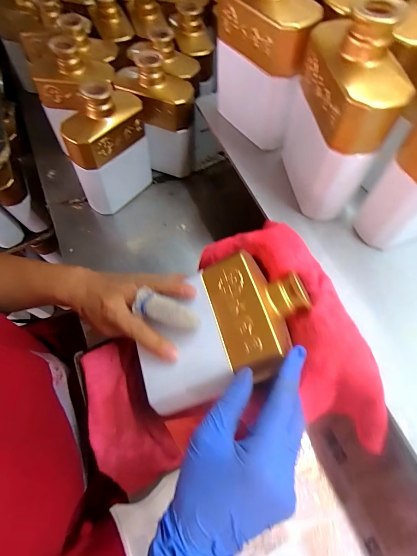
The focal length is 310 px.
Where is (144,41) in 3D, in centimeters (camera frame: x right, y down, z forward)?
(-10.1, -37.5, 48.3)

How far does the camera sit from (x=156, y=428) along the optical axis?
30.2 cm

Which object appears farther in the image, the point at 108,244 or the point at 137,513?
the point at 108,244

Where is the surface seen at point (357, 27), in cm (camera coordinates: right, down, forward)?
(10.7, -17.9, 21.8)

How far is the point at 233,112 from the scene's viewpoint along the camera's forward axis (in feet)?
1.33

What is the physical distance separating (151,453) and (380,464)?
0.25 metres

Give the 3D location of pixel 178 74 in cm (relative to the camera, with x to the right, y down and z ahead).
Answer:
(-4.4, -29.7, 44.5)

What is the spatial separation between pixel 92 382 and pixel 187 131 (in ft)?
1.21

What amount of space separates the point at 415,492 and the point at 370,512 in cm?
5.4

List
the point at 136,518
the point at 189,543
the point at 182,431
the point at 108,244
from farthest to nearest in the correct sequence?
the point at 108,244 → the point at 136,518 → the point at 182,431 → the point at 189,543

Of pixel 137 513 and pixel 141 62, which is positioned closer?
pixel 137 513

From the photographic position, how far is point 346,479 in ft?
1.08

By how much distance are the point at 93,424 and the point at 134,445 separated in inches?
1.76

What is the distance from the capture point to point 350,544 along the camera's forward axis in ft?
1.00

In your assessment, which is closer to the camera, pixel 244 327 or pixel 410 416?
pixel 244 327

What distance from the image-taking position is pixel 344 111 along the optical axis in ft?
0.75

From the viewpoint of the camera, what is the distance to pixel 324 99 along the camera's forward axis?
0.25 metres

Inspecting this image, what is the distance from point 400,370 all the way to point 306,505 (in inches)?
7.23

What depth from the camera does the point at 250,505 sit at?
7.45 inches

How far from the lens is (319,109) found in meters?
0.26

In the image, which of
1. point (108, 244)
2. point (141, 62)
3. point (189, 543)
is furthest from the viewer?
point (108, 244)

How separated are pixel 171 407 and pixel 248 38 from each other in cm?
36.6

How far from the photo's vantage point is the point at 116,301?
11.83 inches
